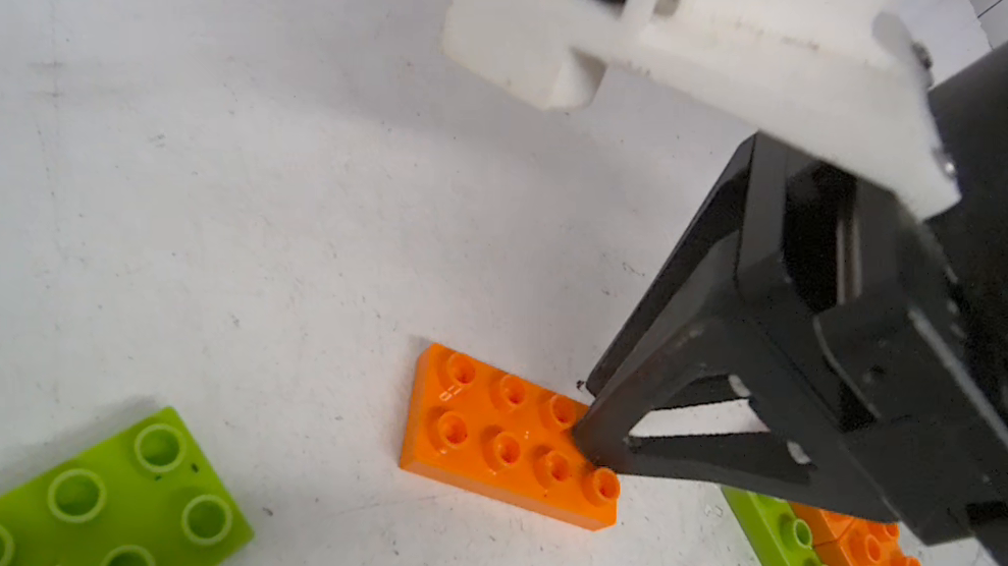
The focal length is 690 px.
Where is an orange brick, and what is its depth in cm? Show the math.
Position in the image: (489, 426)
Opposite edges: (497, 499), (535, 386)
Apparent size = √((535 - 497)² + (499 - 386)²) = 119 px
True size ≈ 3.2 cm
Depth = focal length · true size / apparent size = 690 · 3.2 / 119 = 18.6 cm
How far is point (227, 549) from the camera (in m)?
0.136
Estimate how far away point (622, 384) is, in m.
0.161
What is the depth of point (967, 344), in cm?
10.2
